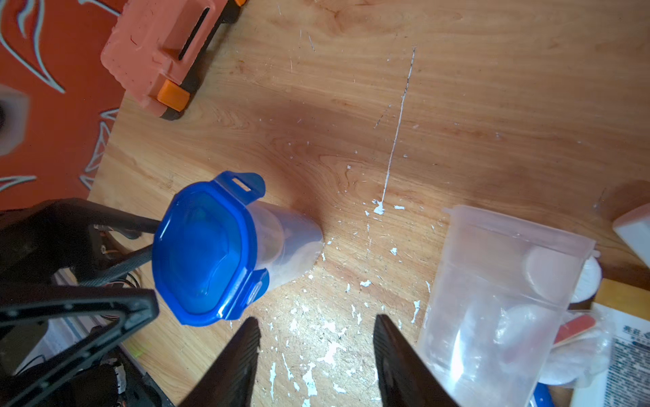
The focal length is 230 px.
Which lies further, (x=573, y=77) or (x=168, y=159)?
(x=168, y=159)

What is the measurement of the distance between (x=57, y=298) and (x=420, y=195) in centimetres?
26.5

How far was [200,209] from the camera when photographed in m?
0.153

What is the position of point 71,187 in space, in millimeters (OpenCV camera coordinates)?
(-525, -22, 483)

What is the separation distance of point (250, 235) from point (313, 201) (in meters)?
0.148

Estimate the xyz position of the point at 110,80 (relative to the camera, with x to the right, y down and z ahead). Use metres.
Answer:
(-0.437, -0.232, 0.479)

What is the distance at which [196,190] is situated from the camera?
15.5 centimetres

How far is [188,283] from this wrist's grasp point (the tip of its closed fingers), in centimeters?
10.0

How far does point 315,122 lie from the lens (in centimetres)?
29.3

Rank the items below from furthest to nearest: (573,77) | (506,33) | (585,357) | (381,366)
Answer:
(506,33) > (573,77) > (585,357) > (381,366)

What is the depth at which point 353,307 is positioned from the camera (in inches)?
9.70

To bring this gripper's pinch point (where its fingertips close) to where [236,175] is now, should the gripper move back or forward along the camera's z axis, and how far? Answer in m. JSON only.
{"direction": "forward", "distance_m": 0.064}

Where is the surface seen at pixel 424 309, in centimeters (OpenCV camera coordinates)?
(10.4, 10.0, 22.1)

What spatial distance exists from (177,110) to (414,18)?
369 millimetres

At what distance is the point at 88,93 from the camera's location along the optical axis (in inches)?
18.06

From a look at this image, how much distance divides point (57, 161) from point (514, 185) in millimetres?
746

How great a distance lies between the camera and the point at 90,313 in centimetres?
11.5

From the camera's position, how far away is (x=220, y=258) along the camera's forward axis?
0.466 ft

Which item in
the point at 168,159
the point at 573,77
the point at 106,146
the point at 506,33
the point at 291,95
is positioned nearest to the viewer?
the point at 573,77

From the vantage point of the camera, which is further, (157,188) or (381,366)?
(157,188)

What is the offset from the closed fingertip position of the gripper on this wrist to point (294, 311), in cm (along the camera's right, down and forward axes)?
(-2.9, 7.5, 17.6)

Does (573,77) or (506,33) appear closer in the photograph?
(573,77)

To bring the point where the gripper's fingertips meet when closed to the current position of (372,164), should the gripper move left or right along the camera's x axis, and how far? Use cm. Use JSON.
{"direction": "right", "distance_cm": 6.1}

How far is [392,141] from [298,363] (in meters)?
0.258

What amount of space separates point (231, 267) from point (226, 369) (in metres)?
0.076

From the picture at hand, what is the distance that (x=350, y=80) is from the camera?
282 mm

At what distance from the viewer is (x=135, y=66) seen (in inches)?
14.21
